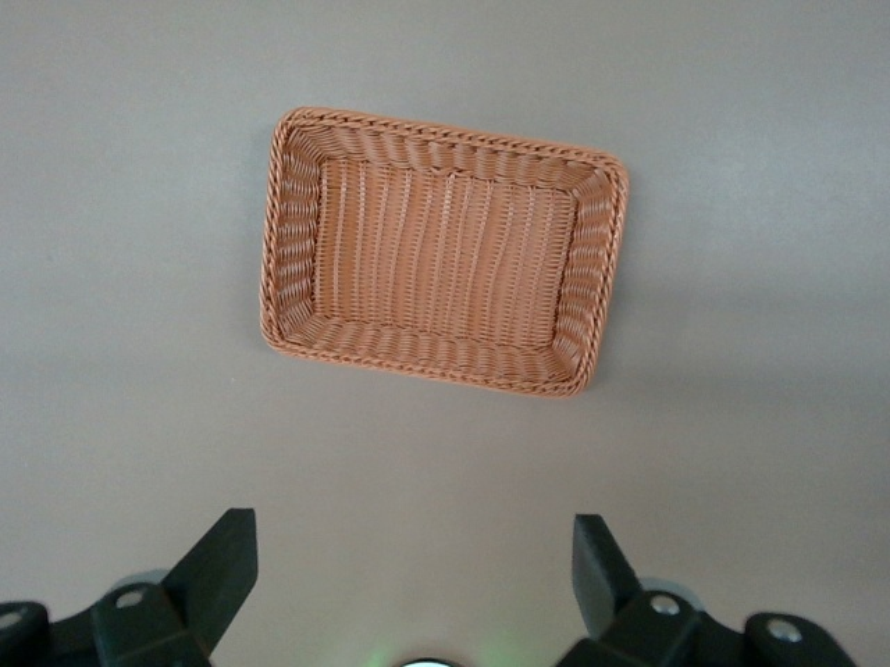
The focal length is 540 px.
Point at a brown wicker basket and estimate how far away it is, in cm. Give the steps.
Position in the image: (434, 250)
Edge pixels: (266, 225), (611, 279)
Apparent size = √((611 − 266)² + (279 − 225)²) = 349 px
Actual size ≈ 34.3 cm
Depth = focal length × actual size / apparent size = 540 × 34.3 / 349 = 53.1 cm
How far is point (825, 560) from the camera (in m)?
0.639
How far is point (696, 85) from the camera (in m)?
0.542
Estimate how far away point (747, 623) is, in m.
0.100
